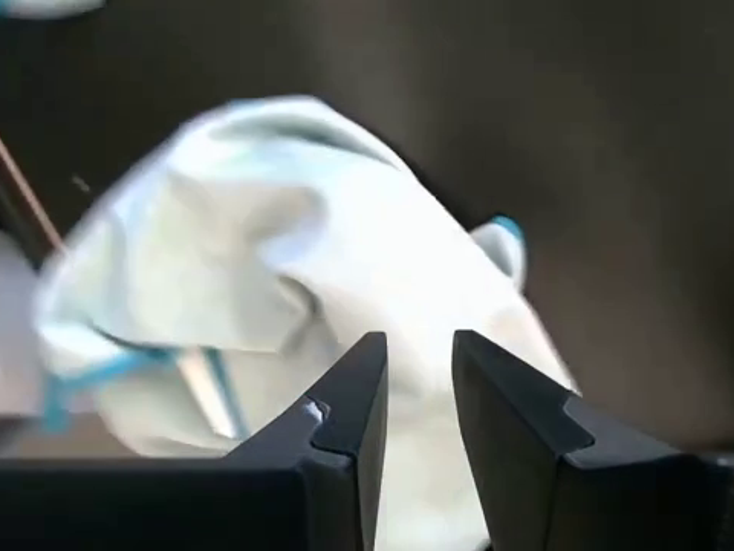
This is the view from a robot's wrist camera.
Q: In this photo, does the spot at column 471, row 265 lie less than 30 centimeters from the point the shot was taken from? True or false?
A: True.
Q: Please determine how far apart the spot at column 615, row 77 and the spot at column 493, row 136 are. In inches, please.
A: Approx. 2.1 inches.
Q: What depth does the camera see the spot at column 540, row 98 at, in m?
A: Approx. 0.210 meters.
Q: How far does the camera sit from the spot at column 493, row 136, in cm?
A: Approx. 21.7 centimeters.
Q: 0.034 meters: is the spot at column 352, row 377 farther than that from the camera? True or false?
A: True.
